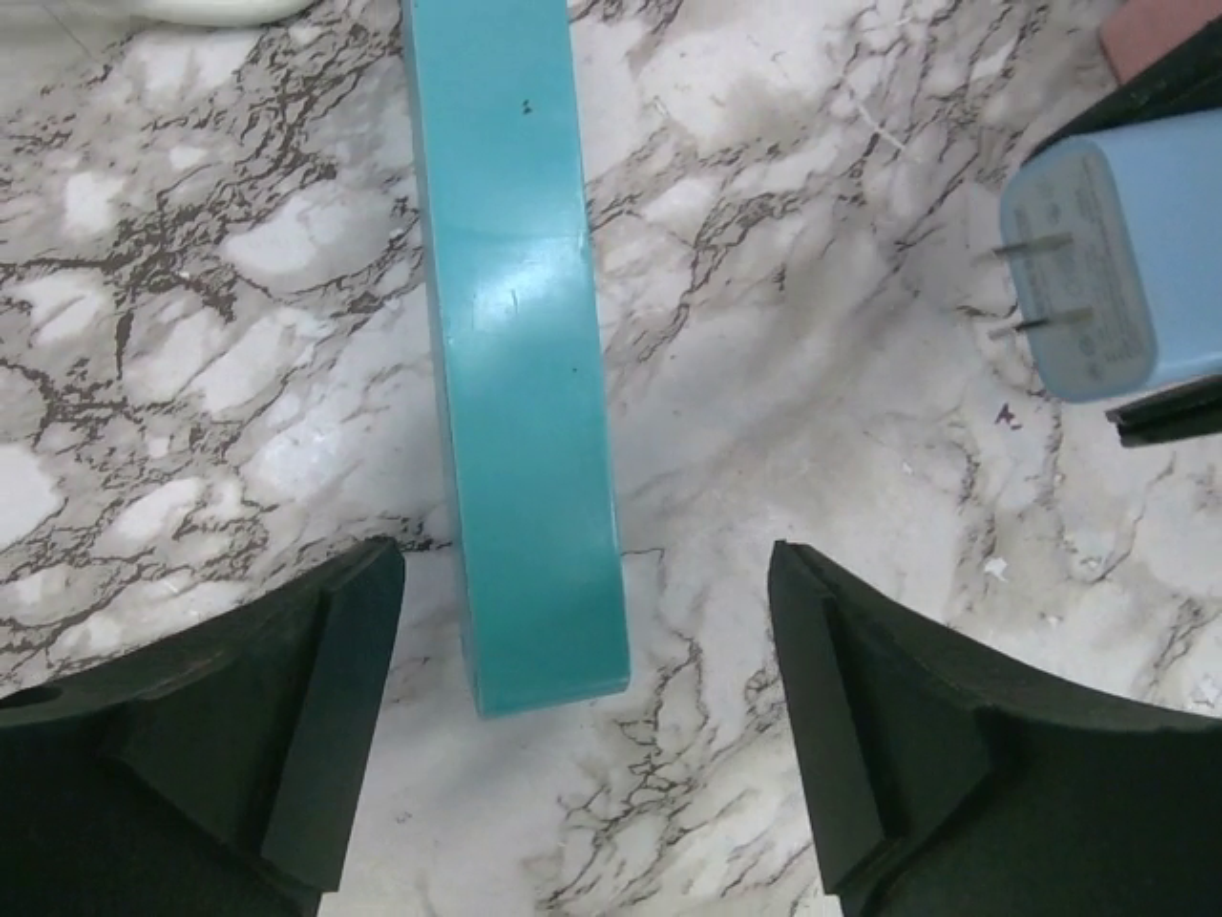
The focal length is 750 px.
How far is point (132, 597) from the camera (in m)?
0.17
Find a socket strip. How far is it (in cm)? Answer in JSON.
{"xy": [518, 344], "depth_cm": 14.4}
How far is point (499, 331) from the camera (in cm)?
14.3
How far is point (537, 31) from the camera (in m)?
0.15
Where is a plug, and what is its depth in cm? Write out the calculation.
Location: (1079, 277)
Opposite edges: (1111, 130), (1111, 396)
Size in pixels = 396 - 130 = 266 px
True size ≈ 4.1 cm
Depth = focal length · true size / size in pixels = 750 · 4.1 / 266 = 11.6 cm
